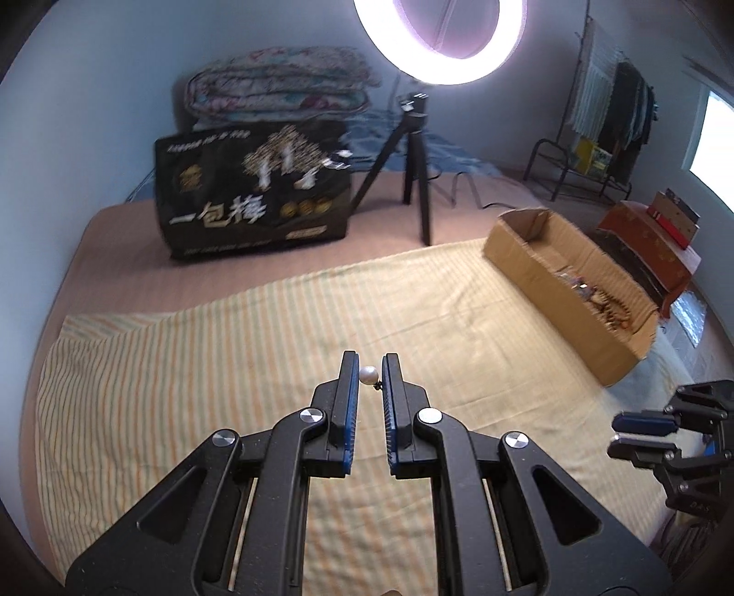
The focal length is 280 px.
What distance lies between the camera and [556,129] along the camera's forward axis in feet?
5.737

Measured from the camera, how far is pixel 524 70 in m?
1.342

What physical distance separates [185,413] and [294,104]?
105.8cm

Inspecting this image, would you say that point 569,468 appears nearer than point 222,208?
Yes

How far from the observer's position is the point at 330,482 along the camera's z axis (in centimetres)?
16.1

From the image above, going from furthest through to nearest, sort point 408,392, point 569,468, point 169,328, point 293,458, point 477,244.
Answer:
point 477,244 → point 169,328 → point 569,468 → point 408,392 → point 293,458

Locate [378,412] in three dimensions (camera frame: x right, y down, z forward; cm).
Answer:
(0.9, 9.5, 20.5)

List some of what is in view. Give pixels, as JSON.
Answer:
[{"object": "pearl earring", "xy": [369, 375]}]

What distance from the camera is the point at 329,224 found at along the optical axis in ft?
1.116

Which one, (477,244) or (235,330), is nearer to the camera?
(235,330)

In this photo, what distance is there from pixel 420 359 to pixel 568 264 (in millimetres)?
335

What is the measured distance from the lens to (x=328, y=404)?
0.086 metres

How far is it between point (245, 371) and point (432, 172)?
60.2 cm

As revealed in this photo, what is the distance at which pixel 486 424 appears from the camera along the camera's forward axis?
0.662 feet

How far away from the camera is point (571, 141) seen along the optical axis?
1.556 meters

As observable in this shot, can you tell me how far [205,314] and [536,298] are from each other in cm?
36.7

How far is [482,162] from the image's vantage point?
2.617 ft

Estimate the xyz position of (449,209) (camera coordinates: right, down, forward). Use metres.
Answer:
(0.143, -0.140, 0.470)
